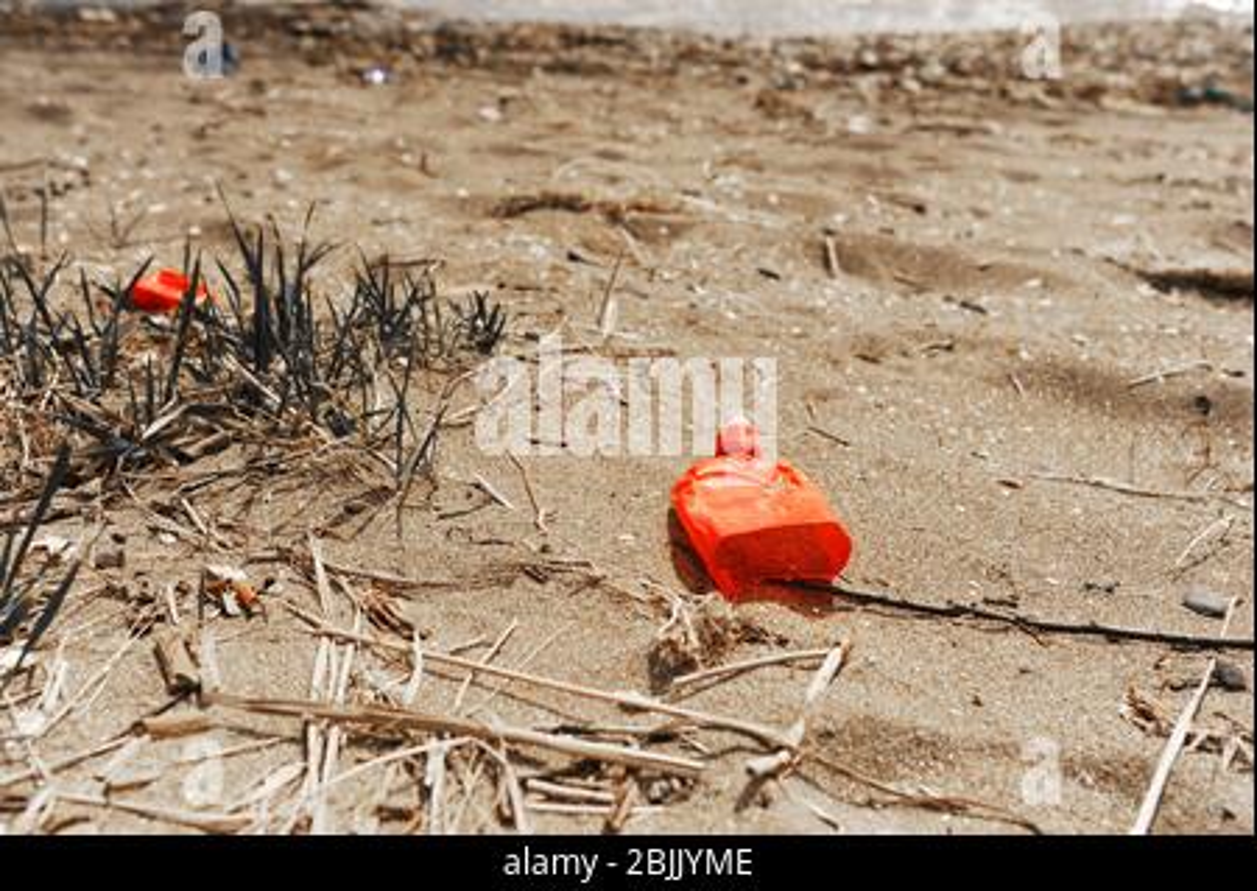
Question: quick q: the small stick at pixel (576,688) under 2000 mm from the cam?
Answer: yes

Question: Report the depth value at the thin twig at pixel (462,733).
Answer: 900 mm

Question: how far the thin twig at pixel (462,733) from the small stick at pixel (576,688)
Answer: 64 mm

